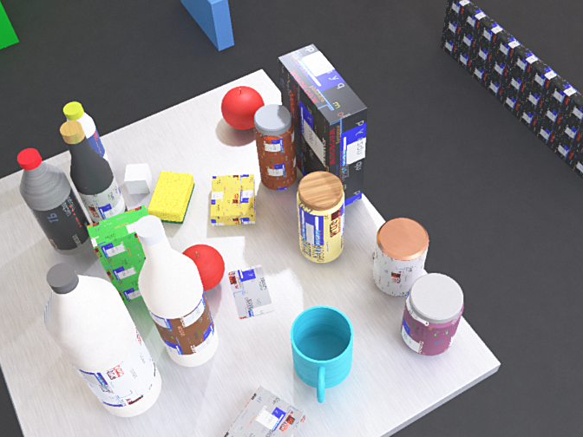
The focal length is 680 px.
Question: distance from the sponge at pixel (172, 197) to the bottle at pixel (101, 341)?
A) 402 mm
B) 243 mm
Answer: A

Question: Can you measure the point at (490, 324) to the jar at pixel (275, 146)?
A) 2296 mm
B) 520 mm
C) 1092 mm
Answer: C

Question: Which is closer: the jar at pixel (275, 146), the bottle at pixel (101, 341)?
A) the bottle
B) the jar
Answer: A

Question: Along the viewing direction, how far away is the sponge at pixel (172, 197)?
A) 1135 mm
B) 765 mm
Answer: A

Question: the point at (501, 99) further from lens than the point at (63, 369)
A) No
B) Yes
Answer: B

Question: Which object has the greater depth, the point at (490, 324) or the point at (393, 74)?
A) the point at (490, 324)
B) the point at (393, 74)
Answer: B

